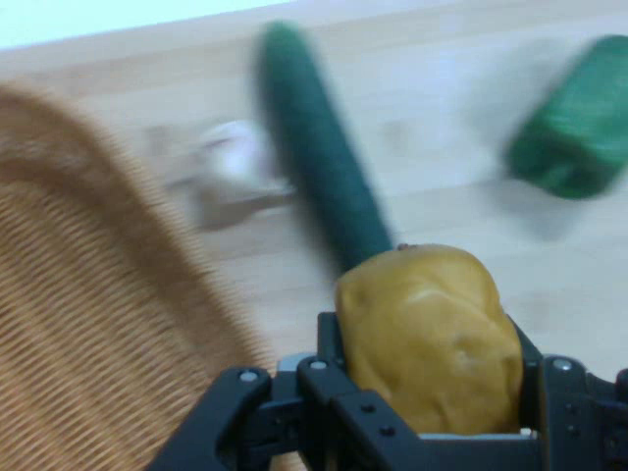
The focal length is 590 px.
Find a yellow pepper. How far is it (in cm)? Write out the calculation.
Location: (430, 339)
Endpoints: (346, 360), (514, 329)
Size in the image = sqrt((514 - 346)^2 + (360 - 329)^2) = 171 px
Physical size: about 4.3 cm
Depth = focal length * physical size / size in the image = 590 * 4.3 / 171 = 14.8 cm
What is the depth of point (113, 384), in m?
0.344
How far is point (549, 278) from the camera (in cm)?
35.7
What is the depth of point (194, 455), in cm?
9.9
